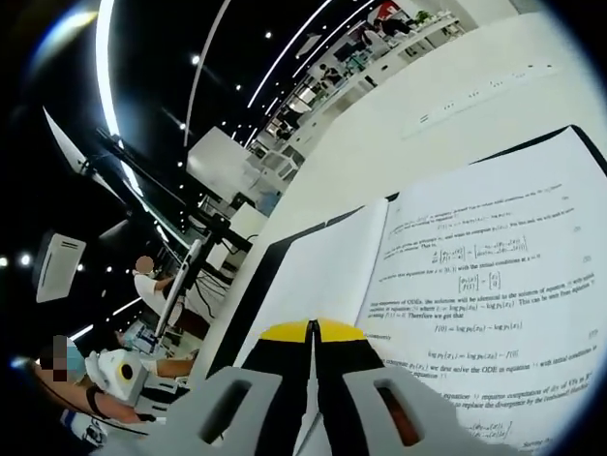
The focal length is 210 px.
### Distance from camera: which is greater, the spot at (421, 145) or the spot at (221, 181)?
The spot at (221, 181).

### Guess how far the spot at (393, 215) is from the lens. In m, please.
0.159 metres.

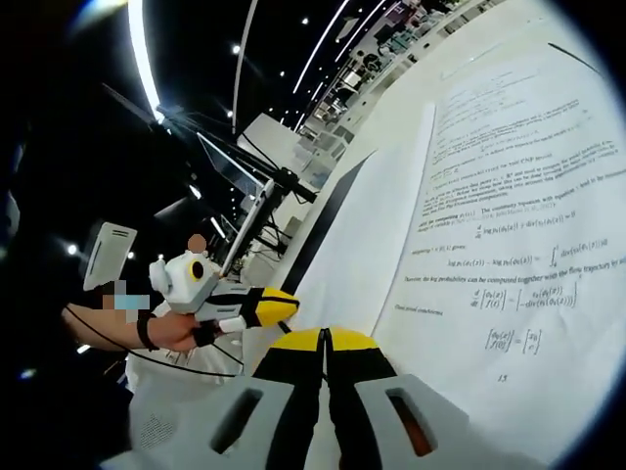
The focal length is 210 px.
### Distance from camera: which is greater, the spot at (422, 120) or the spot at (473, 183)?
The spot at (422, 120).

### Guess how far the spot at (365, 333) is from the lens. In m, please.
0.113 metres.

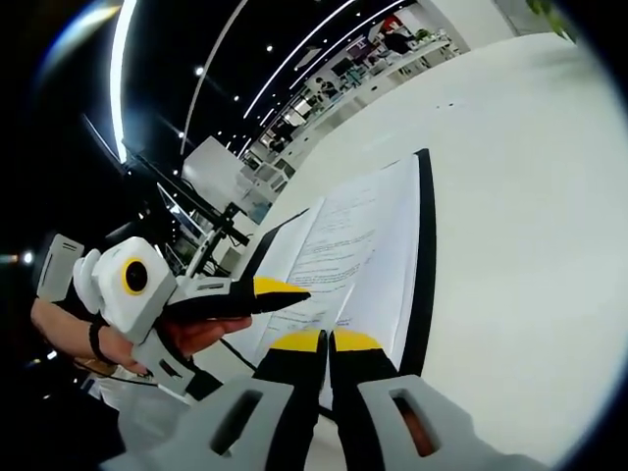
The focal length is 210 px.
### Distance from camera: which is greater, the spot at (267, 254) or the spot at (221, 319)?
The spot at (267, 254).

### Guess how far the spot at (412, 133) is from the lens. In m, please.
0.312 metres.

